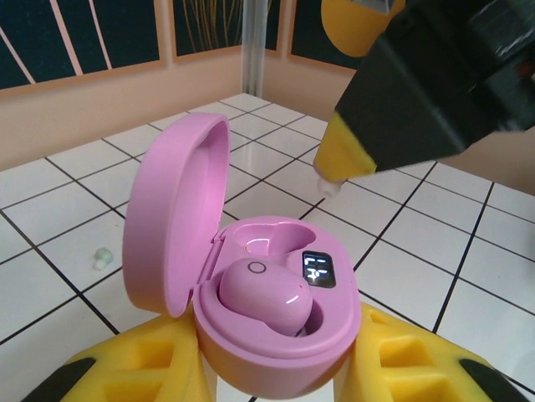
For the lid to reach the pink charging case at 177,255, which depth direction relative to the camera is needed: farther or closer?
farther
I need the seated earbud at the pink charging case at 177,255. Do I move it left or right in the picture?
left
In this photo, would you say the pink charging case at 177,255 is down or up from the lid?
down
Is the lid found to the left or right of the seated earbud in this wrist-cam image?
left
